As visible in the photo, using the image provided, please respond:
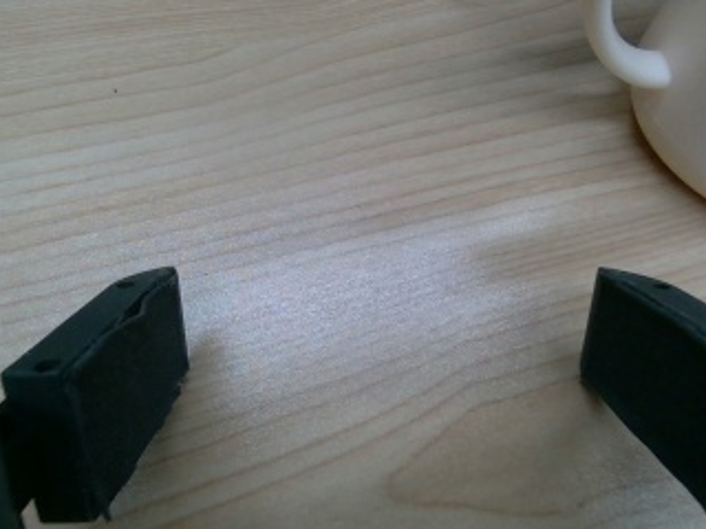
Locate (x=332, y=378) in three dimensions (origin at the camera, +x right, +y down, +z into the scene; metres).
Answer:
(-0.004, 0.024, 0.099)

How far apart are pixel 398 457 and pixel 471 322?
0.03 metres

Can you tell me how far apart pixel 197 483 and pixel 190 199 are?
6.6 centimetres

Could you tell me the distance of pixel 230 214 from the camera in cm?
11.7

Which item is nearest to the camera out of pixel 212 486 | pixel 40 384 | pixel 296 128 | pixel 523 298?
pixel 40 384

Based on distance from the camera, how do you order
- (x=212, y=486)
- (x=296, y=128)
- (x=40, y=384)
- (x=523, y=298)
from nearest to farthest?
(x=40, y=384)
(x=212, y=486)
(x=523, y=298)
(x=296, y=128)

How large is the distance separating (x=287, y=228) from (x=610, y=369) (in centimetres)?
7.3

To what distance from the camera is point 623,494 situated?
0.298 feet

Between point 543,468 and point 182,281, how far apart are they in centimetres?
8.5

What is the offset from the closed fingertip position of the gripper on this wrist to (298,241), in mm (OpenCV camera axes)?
(-19, -13, 1)

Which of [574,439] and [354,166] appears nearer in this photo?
[574,439]

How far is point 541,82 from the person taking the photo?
0.467 feet

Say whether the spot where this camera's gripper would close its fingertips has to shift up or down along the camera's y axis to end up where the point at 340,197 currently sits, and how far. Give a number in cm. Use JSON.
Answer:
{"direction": "up", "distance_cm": 2.4}

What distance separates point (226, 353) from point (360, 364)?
0.03m

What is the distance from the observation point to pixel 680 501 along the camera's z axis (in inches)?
3.57

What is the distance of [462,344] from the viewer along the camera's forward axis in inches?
4.08

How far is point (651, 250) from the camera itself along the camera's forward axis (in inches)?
4.57

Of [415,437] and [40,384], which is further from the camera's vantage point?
[415,437]

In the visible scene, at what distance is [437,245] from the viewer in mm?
115

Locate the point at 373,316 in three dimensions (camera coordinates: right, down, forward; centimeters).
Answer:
(0.5, 1.1, 10.6)

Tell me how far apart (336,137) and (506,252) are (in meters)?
0.05

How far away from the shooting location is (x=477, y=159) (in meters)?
0.13

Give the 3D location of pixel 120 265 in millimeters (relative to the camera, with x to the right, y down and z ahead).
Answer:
(-54, 0, 110)

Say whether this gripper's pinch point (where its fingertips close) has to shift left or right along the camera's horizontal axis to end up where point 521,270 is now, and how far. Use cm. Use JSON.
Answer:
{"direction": "right", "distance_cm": 3.3}

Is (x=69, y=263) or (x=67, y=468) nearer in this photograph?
(x=67, y=468)

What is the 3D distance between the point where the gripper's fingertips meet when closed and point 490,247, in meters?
0.03

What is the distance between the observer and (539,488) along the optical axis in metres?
0.09
